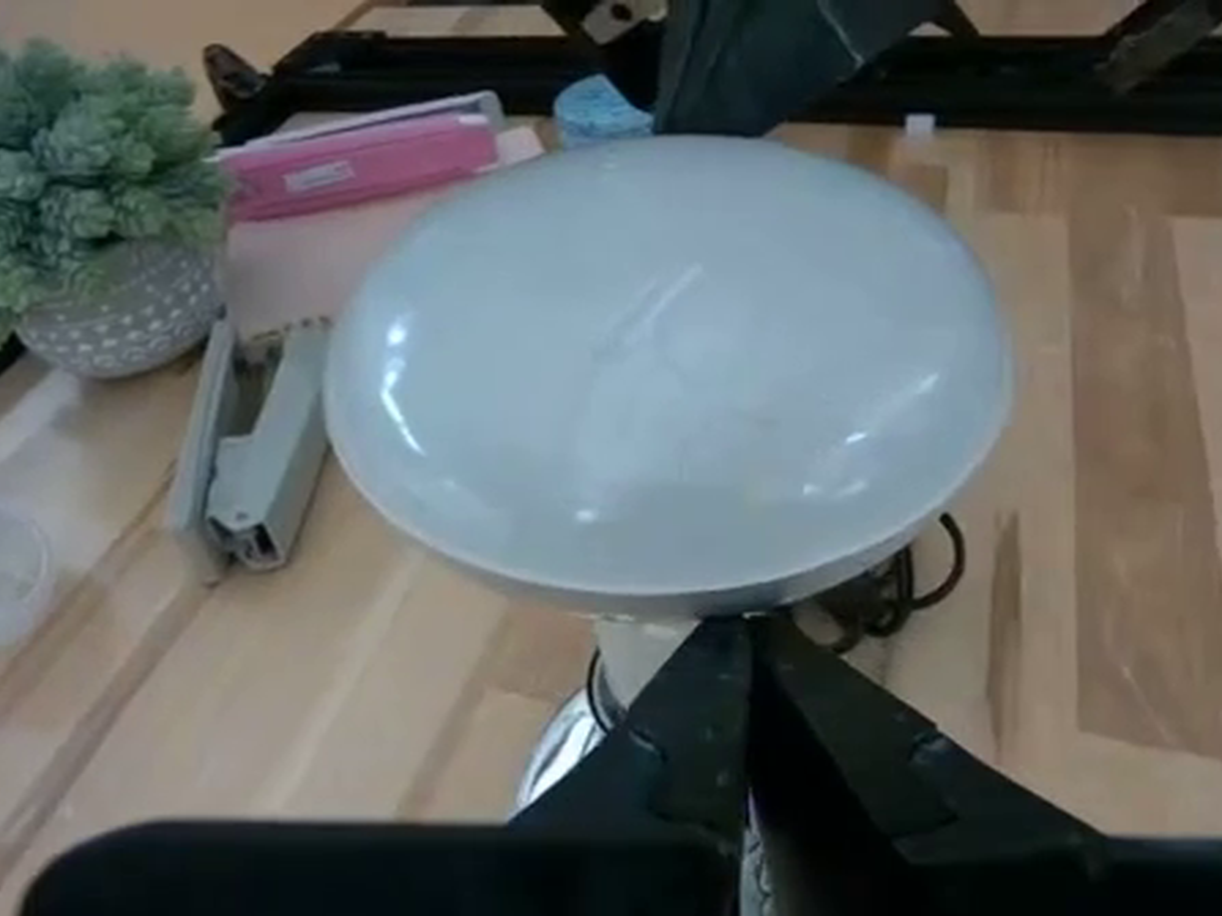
When the grey stapler near <255, 436> is pulled away from the potted plant near <17, 168>, which side of the grey stapler near <255, 436> goes first, left or right?
Options: left | right
right
Is it accurate to tell a viewer of this photo that the grey stapler near <255, 436> sits on the left side of the potted plant near <17, 168>?
Options: no | yes
no
